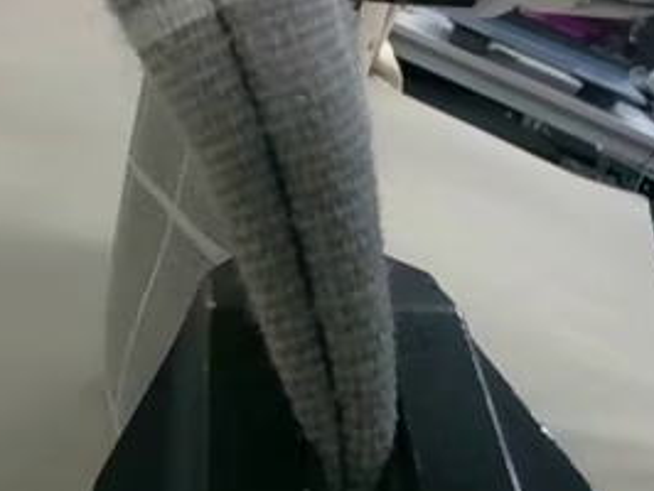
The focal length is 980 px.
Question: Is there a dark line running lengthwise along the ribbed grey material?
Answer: Yes, down its middle.

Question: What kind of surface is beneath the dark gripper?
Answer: A plain, pale off-white surface is beneath the gripper.

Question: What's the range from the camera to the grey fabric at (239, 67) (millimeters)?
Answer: 59

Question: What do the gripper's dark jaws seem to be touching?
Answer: They seem to be touching a grey, ribbed, woven-looking piece of material.

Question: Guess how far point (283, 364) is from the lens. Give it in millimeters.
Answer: 61

